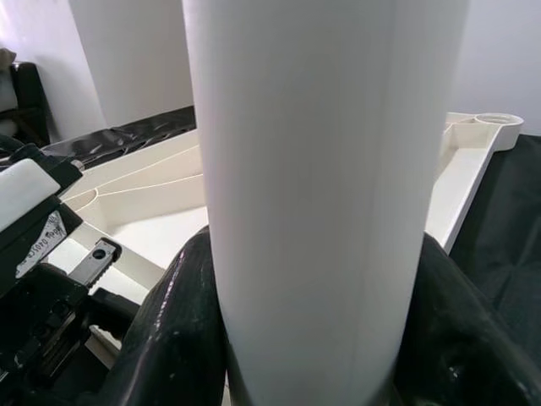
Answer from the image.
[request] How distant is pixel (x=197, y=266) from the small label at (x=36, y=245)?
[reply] approximately 6.9 centimetres
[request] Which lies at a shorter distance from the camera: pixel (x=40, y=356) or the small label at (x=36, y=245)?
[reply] the small label at (x=36, y=245)
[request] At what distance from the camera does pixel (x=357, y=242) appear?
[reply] approximately 5.1 centimetres
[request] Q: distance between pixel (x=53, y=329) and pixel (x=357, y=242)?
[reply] approximately 15.3 centimetres
